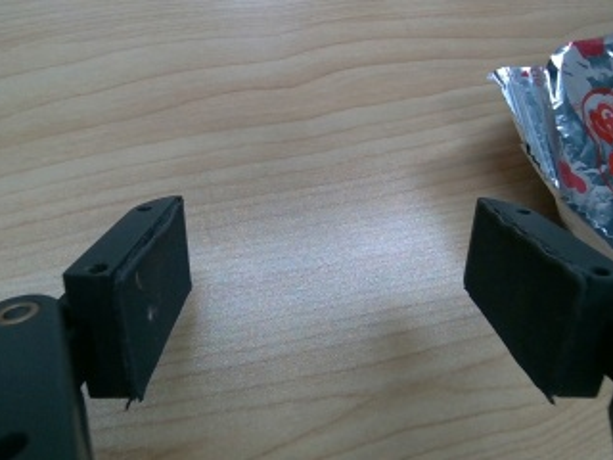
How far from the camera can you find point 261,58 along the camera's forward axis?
6.26 inches

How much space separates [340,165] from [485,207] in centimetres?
5.9

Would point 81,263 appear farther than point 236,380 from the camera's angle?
No

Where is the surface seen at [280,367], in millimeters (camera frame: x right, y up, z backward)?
(-7, -37, -112)

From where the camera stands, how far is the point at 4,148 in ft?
0.420

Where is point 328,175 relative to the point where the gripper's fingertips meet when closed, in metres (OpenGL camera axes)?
(0.004, 0.014, -0.033)

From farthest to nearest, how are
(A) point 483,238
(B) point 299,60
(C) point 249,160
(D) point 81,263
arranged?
(B) point 299,60 → (C) point 249,160 → (A) point 483,238 → (D) point 81,263

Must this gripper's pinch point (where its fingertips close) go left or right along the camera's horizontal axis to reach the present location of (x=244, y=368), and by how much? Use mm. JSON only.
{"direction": "left", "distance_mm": 20}

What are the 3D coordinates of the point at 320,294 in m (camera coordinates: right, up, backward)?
(0.004, -0.019, -0.123)

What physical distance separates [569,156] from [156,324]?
150 millimetres

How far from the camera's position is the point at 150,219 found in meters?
0.087

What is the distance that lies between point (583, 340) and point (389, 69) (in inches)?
5.01

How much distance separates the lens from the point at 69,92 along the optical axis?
0.460 ft

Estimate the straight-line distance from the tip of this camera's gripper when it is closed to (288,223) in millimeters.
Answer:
25

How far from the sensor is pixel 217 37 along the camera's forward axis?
0.160m

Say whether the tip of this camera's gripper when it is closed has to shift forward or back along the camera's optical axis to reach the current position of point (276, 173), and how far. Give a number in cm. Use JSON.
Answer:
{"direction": "forward", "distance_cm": 3.0}

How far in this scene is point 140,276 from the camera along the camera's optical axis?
7.5cm

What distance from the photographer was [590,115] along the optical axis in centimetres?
15.6

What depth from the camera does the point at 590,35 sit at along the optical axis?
7.65 inches

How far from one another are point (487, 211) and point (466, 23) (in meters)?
0.131

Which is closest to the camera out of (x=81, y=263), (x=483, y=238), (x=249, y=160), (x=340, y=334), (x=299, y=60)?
(x=81, y=263)

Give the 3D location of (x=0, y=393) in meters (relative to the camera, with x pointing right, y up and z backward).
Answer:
(-0.039, -0.021, -0.052)

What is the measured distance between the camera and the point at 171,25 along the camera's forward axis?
160mm

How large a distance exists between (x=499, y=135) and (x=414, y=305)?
0.261ft

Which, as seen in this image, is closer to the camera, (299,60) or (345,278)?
(345,278)

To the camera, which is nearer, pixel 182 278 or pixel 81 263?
pixel 81 263

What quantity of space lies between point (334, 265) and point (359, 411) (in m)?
0.041
